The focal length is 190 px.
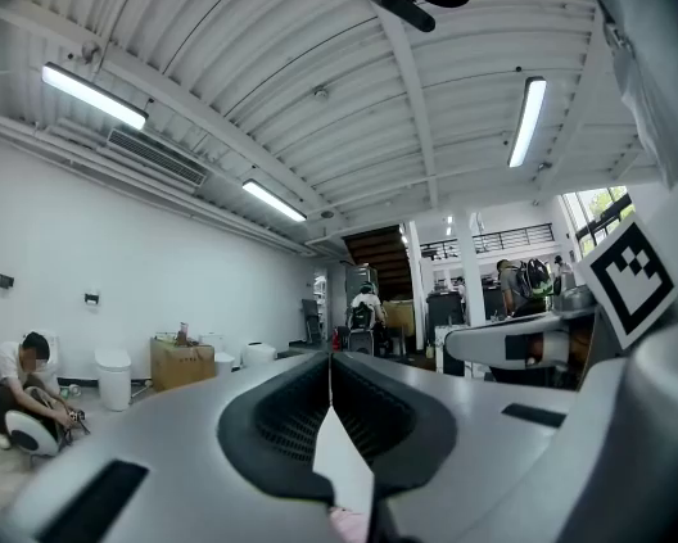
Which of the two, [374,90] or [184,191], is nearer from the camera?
[374,90]

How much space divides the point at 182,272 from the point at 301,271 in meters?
2.893

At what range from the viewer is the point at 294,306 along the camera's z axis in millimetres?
4520

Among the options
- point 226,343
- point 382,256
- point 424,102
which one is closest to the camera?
point 424,102

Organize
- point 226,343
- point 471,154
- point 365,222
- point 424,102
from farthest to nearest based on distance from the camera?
1. point 365,222
2. point 226,343
3. point 471,154
4. point 424,102

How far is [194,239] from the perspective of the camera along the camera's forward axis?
8.309 ft

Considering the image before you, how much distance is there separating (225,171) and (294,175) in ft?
3.143

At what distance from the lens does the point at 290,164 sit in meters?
2.227

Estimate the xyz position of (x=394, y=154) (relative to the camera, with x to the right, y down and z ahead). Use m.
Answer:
(0.709, -1.442, 2.131)

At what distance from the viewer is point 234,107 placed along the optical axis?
1.322 meters

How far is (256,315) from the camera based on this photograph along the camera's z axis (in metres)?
3.479

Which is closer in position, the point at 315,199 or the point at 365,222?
the point at 315,199

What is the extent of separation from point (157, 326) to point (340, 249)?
4188mm

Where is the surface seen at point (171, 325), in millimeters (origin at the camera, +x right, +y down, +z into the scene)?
(-2285, 779, 2106)

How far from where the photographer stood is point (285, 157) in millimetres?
2095

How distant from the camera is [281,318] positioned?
4092 mm

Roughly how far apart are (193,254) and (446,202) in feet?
13.805

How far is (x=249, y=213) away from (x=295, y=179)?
144.4 centimetres

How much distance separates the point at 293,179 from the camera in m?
2.369

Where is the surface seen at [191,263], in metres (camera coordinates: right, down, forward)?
(-2.206, -0.093, 2.472)

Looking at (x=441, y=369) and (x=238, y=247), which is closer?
(x=441, y=369)

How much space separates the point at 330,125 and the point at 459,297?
3128 millimetres

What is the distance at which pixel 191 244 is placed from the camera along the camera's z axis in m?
2.493
